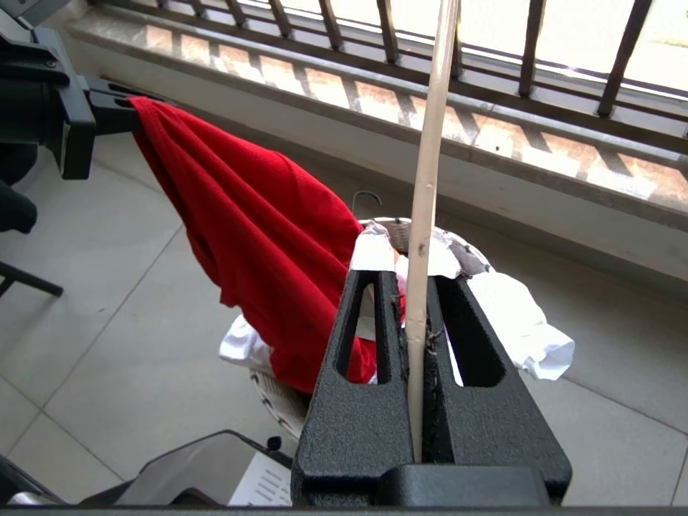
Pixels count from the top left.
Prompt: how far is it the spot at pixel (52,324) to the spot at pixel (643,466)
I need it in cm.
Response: approx. 131.8 cm

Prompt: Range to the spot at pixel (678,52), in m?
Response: approx. 0.621 m

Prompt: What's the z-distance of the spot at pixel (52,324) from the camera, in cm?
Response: approx. 119.9 cm

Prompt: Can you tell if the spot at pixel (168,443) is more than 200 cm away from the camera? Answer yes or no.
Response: no

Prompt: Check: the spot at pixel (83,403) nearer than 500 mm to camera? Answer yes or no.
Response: no

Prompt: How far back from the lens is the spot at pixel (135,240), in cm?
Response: approx. 124.8 cm

